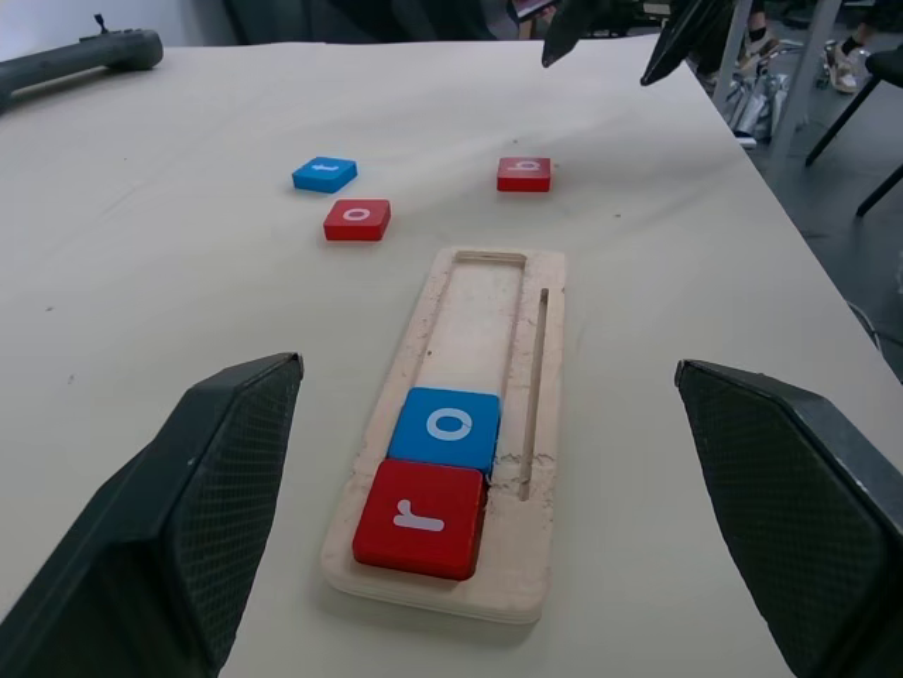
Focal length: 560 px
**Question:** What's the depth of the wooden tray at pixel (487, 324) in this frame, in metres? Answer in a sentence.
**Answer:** Measured from the camera, the wooden tray at pixel (487, 324) is 0.227 meters away.

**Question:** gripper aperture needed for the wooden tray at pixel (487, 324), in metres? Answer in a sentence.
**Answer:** For the wooden tray at pixel (487, 324), the width is 0.060 meters.

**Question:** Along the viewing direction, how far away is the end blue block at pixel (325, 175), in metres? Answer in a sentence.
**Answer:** Judging by eye, the end blue block at pixel (325, 175) is 0.347 meters from the camera.

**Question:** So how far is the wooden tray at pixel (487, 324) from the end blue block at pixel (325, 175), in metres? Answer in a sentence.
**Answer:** Measured point to point, the wooden tray at pixel (487, 324) and the end blue block at pixel (325, 175) are 0.181 meters apart.

